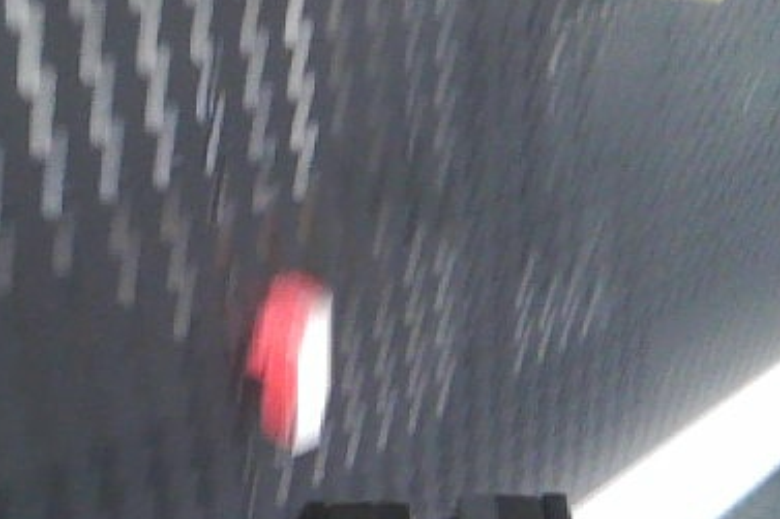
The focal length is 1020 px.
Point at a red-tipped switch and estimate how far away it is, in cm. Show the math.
Position in the image: (292, 360)
Edge pixels: (247, 361), (329, 364)
Apparent size = √((329 − 247)² + (364 − 361)²) = 82 px
Real size ≈ 2.7 cm
Distance = focal length × real size / apparent size = 1020 × 2.7 / 82 = 33.6 cm
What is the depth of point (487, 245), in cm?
39.7
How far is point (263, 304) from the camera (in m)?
0.323
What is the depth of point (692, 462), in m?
0.586
